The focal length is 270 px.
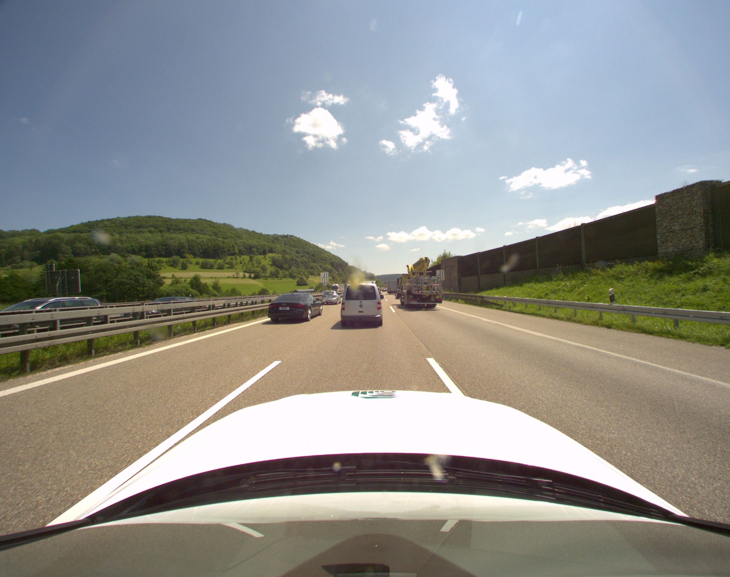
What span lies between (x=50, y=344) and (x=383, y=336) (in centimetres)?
786

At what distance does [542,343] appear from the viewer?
7342mm

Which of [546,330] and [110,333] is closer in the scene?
[110,333]

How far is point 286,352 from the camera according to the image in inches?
266

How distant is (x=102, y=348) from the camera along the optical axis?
7.40 meters

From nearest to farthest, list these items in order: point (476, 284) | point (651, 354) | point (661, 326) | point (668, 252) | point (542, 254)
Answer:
point (651, 354) < point (661, 326) < point (668, 252) < point (542, 254) < point (476, 284)

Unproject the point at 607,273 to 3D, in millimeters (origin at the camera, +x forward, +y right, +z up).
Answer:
(15992, 13902, 776)

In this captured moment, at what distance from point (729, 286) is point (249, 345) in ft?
54.3

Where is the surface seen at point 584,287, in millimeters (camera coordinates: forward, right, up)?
(16702, 13119, -41)

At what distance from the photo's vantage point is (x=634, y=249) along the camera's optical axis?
1598 centimetres

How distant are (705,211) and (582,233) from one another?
23.7 feet

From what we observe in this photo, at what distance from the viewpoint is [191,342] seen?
8348 millimetres

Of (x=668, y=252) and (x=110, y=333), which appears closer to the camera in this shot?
(x=110, y=333)

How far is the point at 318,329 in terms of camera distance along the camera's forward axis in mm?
10581

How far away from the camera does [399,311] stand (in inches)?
731

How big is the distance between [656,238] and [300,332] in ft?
62.9

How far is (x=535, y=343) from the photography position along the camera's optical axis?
23.9 feet

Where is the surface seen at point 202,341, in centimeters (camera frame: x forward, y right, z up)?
(849, -522, -168)

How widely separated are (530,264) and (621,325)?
1780cm

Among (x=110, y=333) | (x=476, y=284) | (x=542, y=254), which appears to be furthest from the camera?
(x=476, y=284)

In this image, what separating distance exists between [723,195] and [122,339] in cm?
2382

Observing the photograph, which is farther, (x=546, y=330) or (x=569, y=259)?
(x=569, y=259)

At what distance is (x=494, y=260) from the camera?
103 feet
